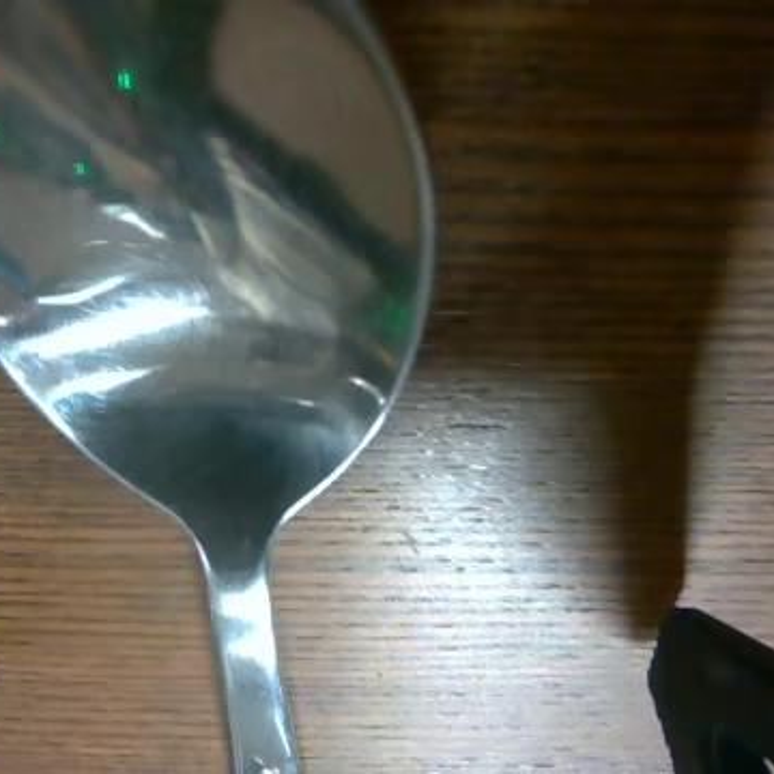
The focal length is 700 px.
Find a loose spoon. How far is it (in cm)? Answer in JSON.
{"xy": [142, 237], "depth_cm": 6.5}
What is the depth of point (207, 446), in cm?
7.7
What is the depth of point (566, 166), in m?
0.07
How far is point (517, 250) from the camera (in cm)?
6.9
